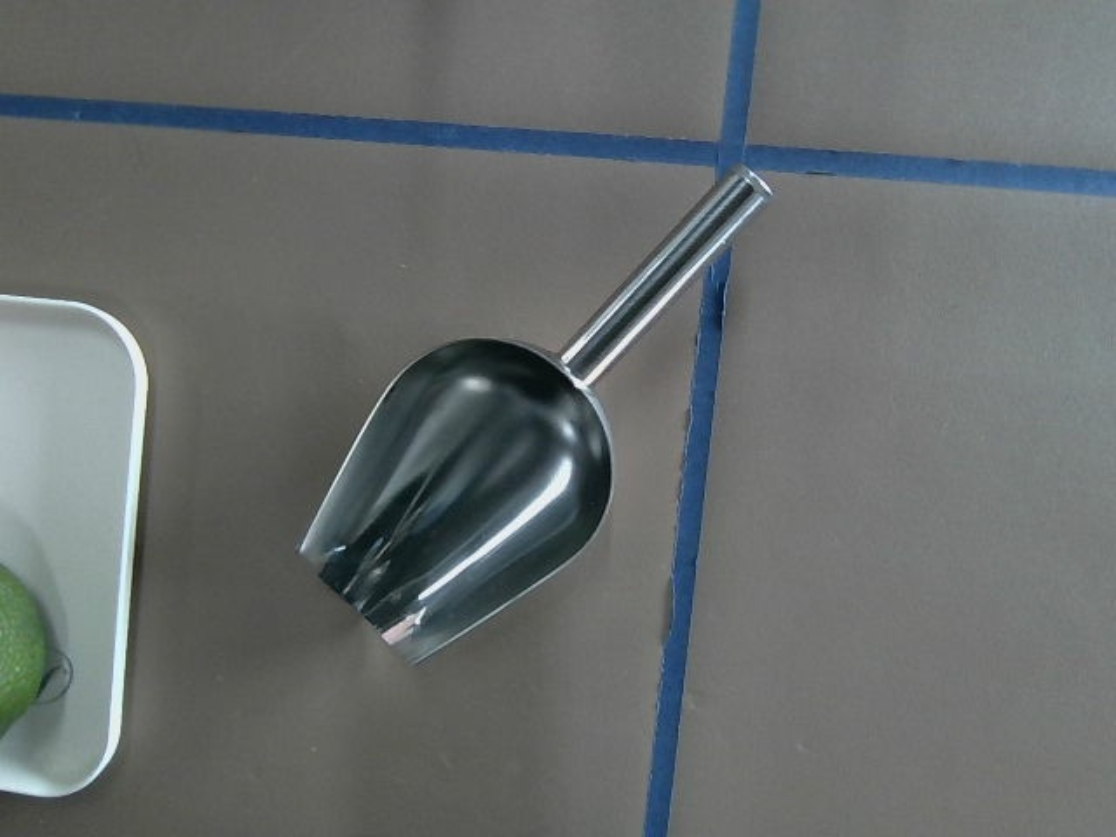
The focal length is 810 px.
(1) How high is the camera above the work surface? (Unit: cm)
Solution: ~34.3 cm.
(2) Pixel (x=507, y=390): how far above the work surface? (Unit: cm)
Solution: ~3.5 cm.
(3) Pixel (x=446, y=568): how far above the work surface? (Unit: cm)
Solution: ~2.6 cm.
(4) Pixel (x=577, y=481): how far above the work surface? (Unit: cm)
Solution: ~3.1 cm.
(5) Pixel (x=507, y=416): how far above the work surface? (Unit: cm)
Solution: ~3.4 cm.
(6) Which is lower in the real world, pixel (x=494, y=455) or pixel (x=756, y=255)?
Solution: Pixel (x=756, y=255).
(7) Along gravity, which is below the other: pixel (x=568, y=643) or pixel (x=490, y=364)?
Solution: Pixel (x=568, y=643).
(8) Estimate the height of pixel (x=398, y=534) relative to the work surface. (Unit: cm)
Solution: ~2.6 cm.
